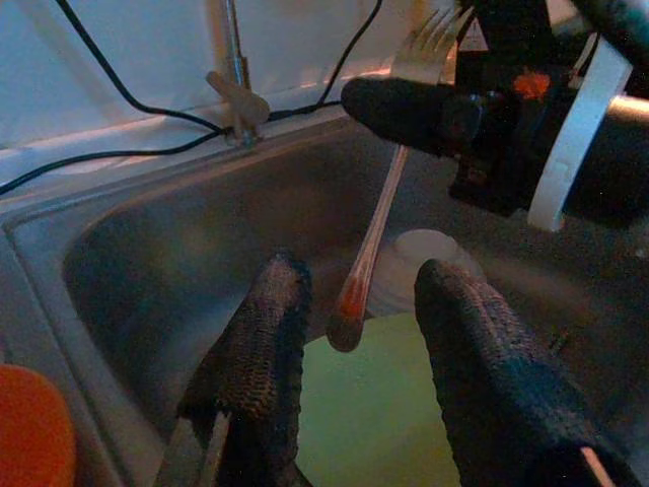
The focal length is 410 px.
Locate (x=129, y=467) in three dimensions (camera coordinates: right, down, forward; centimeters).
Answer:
(-7.1, 7.8, 14.5)

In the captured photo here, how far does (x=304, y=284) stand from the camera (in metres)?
0.09

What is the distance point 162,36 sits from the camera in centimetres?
40.5

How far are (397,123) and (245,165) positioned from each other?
0.893 ft

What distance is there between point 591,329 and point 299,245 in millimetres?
313

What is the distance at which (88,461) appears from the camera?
14.7cm

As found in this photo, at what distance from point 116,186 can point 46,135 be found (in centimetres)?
8.8

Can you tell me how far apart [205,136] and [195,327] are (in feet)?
0.66

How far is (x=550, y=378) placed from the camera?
6.0cm

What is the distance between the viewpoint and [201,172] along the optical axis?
391 millimetres

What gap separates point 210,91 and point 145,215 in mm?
180

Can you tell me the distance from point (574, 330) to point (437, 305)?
404 mm

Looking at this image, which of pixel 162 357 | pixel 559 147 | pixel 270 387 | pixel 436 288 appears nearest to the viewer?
pixel 270 387

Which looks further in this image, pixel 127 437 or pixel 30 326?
pixel 30 326

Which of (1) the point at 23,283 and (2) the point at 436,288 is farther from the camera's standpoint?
(1) the point at 23,283

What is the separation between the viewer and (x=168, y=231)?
0.37 meters

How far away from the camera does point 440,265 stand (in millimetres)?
96

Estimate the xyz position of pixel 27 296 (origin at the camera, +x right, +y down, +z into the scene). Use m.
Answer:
(-0.176, 0.029, 0.236)

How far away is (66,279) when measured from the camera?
26.1 cm

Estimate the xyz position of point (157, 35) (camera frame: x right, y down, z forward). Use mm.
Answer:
(-172, -210, 402)

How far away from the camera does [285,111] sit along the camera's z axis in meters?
0.51

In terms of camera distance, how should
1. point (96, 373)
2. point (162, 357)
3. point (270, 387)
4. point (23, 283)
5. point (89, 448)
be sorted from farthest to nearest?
point (162, 357) → point (23, 283) → point (96, 373) → point (89, 448) → point (270, 387)

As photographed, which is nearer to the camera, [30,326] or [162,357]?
[30,326]
